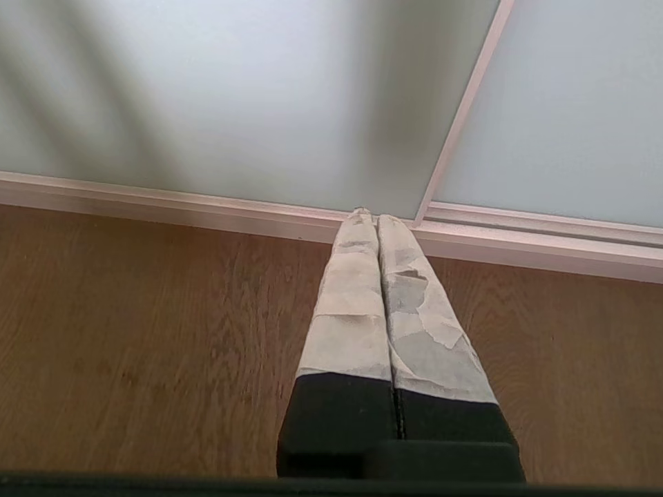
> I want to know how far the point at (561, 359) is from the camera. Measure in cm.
71.1
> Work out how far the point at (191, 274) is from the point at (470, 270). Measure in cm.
47.3
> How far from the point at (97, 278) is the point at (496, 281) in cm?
66.9
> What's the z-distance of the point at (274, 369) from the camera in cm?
68.6
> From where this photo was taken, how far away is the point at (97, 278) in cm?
74.2
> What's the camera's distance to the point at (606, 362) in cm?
71.5
